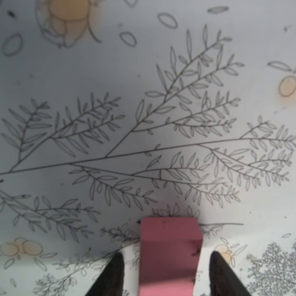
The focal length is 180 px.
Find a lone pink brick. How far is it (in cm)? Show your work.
Position in the image: (167, 276)
Edge pixels: (139, 267), (196, 269)
Apparent span = √((196 - 139)² + (269 - 267)²) = 57 px
Actual span ≈ 2.8 cm
Distance = focal length · actual span / apparent span = 180 · 2.8 / 57 = 8.8 cm
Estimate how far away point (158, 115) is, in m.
0.08
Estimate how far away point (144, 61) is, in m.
0.07
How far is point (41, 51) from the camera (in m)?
0.06
